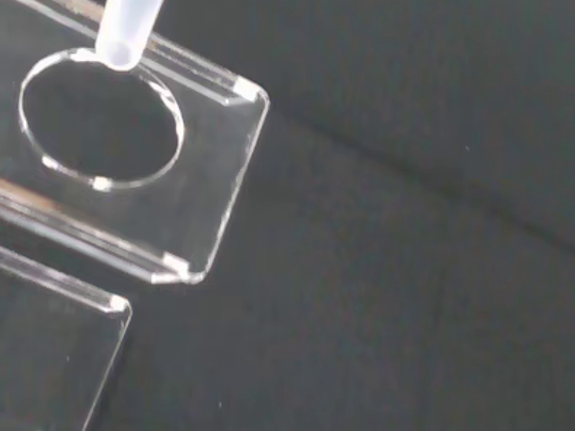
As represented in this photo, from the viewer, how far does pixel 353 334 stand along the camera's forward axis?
0.481 metres

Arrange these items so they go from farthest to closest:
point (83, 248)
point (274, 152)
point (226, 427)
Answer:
1. point (274, 152)
2. point (226, 427)
3. point (83, 248)

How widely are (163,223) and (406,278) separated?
294mm

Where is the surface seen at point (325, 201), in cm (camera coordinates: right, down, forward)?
(2.2, -0.8, 52.1)

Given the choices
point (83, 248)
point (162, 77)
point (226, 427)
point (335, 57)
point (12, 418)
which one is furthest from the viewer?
point (335, 57)

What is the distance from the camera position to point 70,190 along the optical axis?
240mm

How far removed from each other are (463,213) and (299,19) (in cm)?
16.7

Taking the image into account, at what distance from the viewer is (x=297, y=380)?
453mm

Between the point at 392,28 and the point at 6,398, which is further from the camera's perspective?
the point at 392,28

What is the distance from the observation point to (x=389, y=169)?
55.6 centimetres

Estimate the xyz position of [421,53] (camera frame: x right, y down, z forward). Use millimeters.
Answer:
(93, -113, 625)

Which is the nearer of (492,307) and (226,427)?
(226,427)

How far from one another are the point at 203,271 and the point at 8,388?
19.0cm

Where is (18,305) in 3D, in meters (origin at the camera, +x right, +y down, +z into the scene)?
(-0.124, 0.042, 0.412)

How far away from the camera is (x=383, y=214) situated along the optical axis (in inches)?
21.04

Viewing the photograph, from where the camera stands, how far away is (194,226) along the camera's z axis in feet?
0.809

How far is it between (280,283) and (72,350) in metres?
0.120

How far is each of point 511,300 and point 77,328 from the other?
0.874ft

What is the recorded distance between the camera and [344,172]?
53.9 cm

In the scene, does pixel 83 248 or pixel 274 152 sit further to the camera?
pixel 274 152

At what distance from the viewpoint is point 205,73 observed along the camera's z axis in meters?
0.271

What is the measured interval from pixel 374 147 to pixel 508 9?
0.212m

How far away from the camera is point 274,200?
50.6 centimetres
